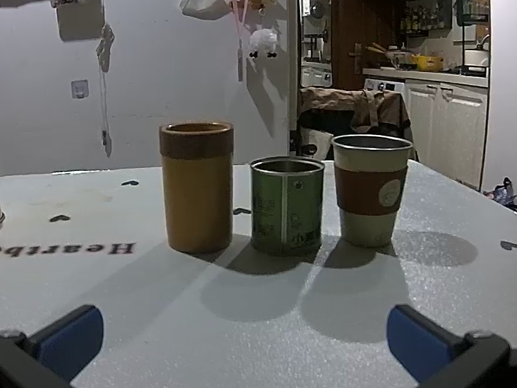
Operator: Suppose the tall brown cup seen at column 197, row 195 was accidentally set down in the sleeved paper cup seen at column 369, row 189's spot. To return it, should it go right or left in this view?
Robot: Left.
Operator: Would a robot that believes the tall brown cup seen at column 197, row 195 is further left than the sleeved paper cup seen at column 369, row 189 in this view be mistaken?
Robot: No.
